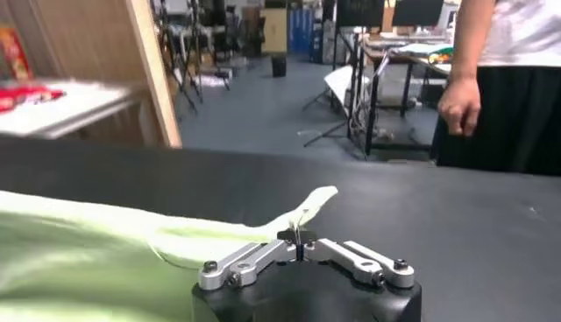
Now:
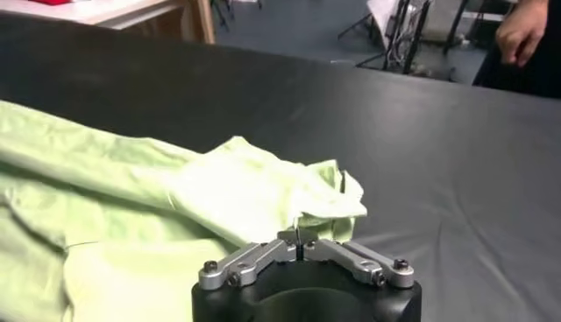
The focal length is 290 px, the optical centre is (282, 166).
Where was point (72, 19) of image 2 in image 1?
[7, 130]
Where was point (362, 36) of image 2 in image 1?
[325, 106]
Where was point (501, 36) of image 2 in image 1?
[443, 109]
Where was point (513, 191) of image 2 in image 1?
[496, 310]
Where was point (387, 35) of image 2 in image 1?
[345, 106]
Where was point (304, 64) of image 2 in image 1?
[249, 160]
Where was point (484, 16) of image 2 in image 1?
[429, 81]
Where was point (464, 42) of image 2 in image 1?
[417, 104]
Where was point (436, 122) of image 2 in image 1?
[392, 219]
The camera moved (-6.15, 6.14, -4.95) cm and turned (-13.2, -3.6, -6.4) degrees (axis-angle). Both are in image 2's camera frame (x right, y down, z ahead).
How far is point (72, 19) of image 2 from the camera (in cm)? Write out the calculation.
Match in image 1: (7, 130)
Lens distortion: small
With the camera's turn undone = (7, 130) rotated by (13.2, 3.6, 6.4) degrees = (32, 32)
Shift in x = 32 - 72 = -40 px
Pixels from centre = 32 - 282 = -250 px
Depth = (focal length × move right - pixels from centre × move ahead) / shift = (290 × (-6.15) - (-250) × (-4.95)) / (-40) = (-1783.5 - 1237.5) / (-40) = -3021 / (-40) = 75.5 cm
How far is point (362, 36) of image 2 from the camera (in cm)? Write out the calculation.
Match in image 1: (325, 106)
Lens distortion: small
With the camera's turn undone = (325, 106) rotated by (13.2, 3.6, 6.4) degrees = (359, 37)
Shift in x = 359 - 362 = -3 px, too small to triangulate
Depth by eye ≈ 319.3 cm
